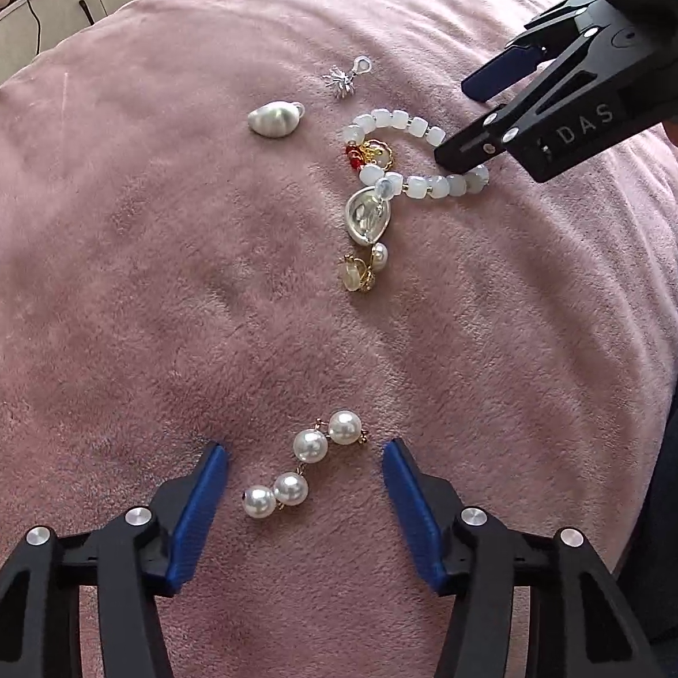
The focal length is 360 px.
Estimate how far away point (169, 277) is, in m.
0.128
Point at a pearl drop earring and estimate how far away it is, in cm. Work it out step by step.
Position in the image: (289, 490)
Endpoints: (249, 516), (356, 414)
Size in the image = sqrt((356 - 249)^2 + (516 - 414)^2) = 148 px
True size ≈ 5.0 cm
Distance = focal length * true size / size in the image = 360 * 5.0 / 148 = 12.2 cm
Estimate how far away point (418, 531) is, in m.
0.079
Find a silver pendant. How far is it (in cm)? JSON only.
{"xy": [273, 120], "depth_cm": 13.7}
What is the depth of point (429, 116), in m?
0.143
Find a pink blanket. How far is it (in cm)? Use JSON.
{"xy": [164, 305], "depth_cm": 12.6}
